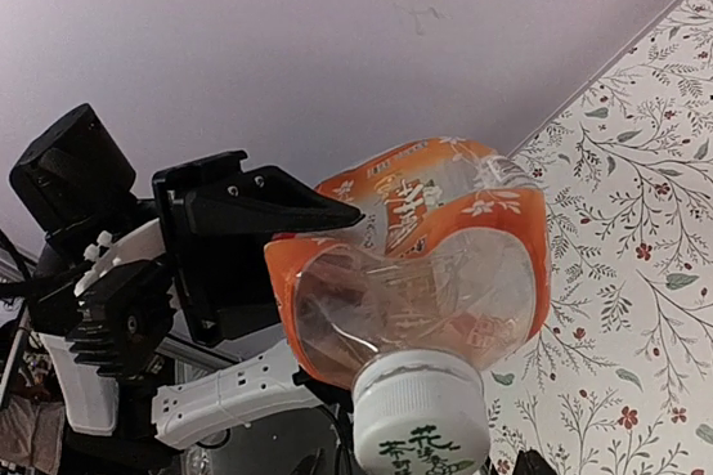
Of the statements the white cap at (421, 425) is nearer or the bottle at (402, 303) is nearer, regarding closeness to the lens, which one is an error?
The bottle is nearer
If a point cloud filter discards everything beyond a cutoff distance, which of the bottle at (402, 303) or the white cap at (421, 425) could survive while the other is cut?
The white cap
